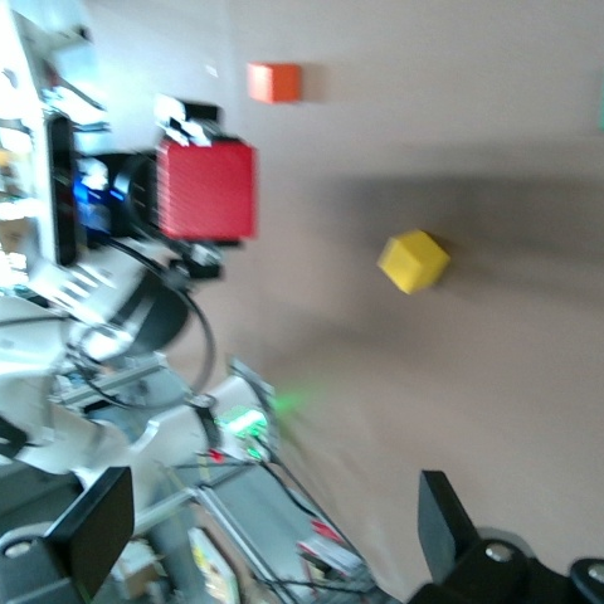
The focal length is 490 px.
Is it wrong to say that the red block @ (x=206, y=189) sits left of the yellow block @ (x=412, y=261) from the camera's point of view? no
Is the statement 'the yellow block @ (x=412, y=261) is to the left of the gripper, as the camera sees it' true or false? false
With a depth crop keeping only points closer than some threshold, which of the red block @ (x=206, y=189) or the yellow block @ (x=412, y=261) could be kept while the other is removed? the red block
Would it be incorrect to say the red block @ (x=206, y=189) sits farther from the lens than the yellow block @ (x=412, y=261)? yes
